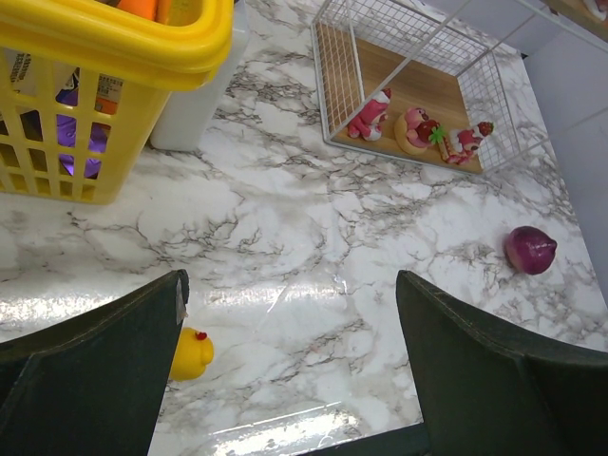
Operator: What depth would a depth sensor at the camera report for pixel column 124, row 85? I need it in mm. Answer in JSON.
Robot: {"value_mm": 160}
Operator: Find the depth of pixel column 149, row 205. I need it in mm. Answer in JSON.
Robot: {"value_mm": 344}
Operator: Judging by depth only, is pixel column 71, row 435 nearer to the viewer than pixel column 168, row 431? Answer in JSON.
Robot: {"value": true}
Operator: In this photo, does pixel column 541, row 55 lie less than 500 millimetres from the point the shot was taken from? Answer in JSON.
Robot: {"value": false}
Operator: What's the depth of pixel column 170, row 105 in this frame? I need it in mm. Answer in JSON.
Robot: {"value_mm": 300}
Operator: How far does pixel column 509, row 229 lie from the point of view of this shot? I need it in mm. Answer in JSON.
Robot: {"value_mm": 613}
